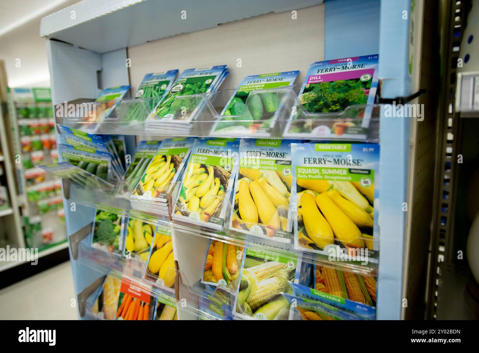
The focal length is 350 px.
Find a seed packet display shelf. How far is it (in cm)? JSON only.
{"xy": [219, 125], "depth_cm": 40.5}
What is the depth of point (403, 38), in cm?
27.8
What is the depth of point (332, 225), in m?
0.34
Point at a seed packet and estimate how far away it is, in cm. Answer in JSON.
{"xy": [336, 199], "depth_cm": 34.5}
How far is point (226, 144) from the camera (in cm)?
45.6
